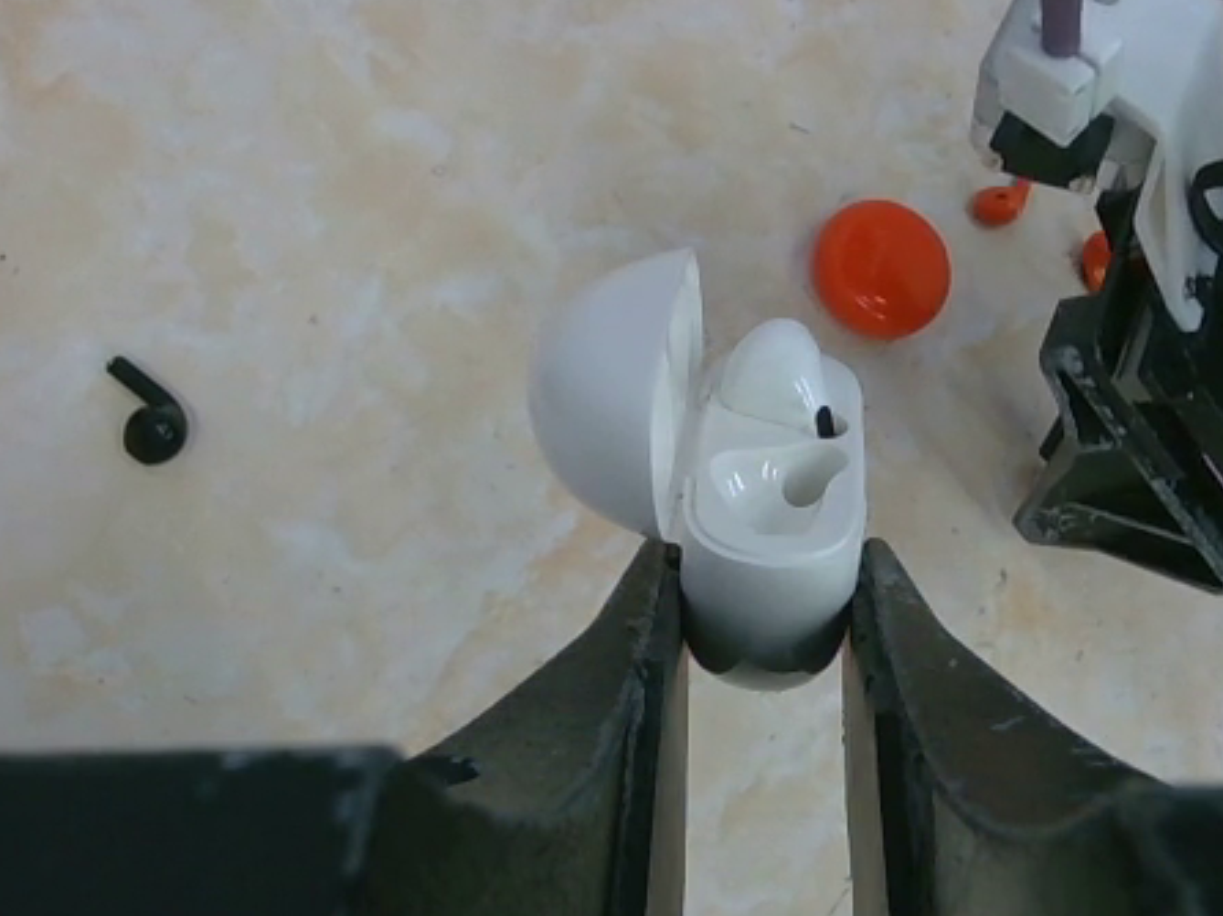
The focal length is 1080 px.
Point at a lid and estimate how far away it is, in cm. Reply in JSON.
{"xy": [618, 357], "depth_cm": 12.4}
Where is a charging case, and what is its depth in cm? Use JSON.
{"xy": [733, 462], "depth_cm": 12.3}
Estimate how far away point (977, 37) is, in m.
0.43
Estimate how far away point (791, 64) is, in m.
0.40
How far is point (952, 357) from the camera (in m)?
0.38
